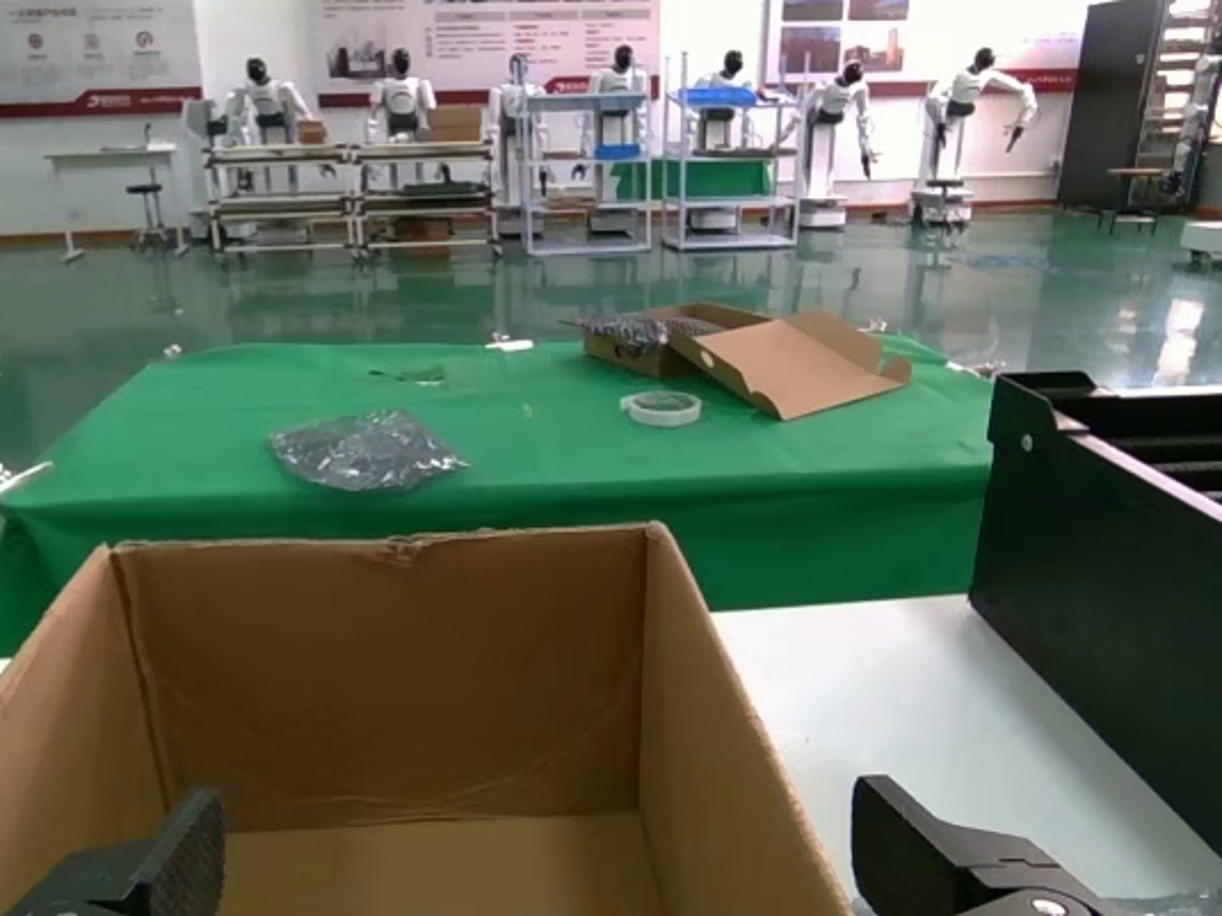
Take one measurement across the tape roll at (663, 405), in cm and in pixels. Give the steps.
Real span ≈ 9.3 cm
Edge pixels: (622, 410), (702, 410)
Apparent span = 702 - 622 = 80 px
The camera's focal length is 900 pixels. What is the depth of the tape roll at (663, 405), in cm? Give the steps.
Depth = focal length × real span / apparent span = 900 × 9.3 / 80 = 104.6 cm
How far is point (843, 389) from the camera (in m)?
1.123
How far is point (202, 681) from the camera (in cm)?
40.3
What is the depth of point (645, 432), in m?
1.013
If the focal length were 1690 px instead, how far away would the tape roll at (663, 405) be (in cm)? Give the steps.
Depth = focal length × real span / apparent span = 1690 × 9.3 / 80 = 196.5 cm
